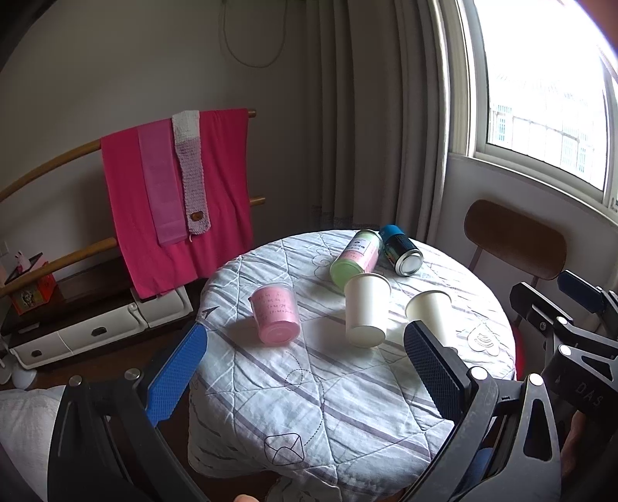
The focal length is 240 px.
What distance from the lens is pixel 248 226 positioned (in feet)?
3.903

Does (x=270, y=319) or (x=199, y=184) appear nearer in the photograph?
(x=270, y=319)

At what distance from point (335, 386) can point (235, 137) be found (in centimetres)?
109.3

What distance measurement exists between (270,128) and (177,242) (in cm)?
88.3

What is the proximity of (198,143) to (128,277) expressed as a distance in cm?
74.3

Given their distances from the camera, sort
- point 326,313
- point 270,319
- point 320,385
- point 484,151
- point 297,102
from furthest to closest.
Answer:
point 297,102 → point 484,151 → point 326,313 → point 270,319 → point 320,385

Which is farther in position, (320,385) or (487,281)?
(487,281)

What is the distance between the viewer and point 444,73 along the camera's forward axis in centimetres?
57.4

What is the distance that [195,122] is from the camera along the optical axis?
86.5 centimetres

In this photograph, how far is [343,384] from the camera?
253mm

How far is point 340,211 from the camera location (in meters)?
1.357

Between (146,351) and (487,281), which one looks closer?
(487,281)

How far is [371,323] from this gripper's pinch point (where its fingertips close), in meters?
0.175

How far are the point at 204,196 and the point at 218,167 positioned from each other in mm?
152

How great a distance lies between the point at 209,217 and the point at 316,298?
0.831 meters

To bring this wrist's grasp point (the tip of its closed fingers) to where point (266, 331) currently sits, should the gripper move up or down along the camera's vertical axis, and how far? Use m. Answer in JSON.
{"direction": "down", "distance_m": 0.062}

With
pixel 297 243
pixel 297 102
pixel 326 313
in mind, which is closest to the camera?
pixel 326 313

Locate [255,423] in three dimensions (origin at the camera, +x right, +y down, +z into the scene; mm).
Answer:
(-52, 183, 207)

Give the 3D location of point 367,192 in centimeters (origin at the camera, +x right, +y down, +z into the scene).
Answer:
(33.0, -32.2, 116.8)

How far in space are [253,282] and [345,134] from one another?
1.021 m

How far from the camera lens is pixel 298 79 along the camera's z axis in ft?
4.181

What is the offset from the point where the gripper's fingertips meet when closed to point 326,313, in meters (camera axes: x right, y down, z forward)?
(0.037, 0.057, 0.234)

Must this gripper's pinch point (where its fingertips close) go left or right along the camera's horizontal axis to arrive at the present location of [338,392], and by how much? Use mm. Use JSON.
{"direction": "right", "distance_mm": 41}

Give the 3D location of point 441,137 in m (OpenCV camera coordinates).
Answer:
(0.521, -0.443, 0.711)

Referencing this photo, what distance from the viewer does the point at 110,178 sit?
0.732 meters

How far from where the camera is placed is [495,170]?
0.655 meters

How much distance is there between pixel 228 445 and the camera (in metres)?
0.194
